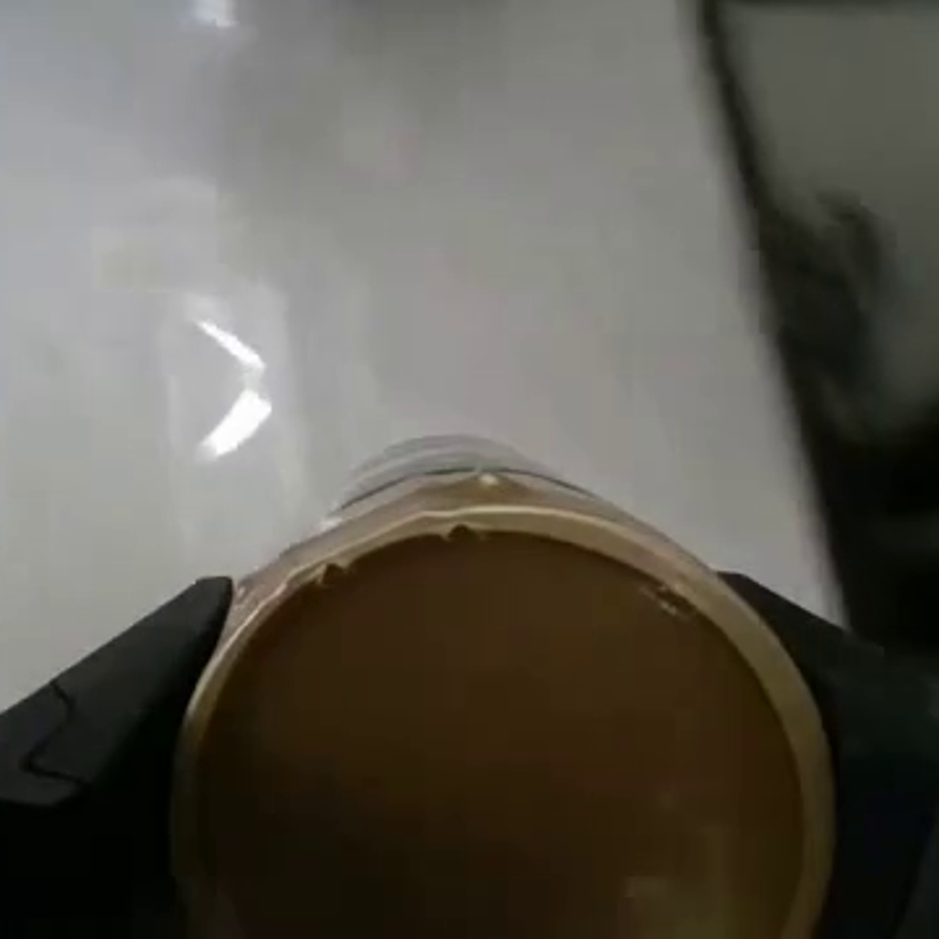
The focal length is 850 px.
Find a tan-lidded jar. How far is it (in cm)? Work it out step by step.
Position in the image: (507, 755)
Opposite edges: (199, 688), (804, 688)
Size in the image = 804 − 199 = 605 px
Actual size ≈ 5.5 cm
Depth = focal length × actual size ÷ size in the image = 850 × 5.5 ÷ 605 = 7.7 cm
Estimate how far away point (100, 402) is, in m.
0.344
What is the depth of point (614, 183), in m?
0.405
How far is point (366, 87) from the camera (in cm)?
39.6
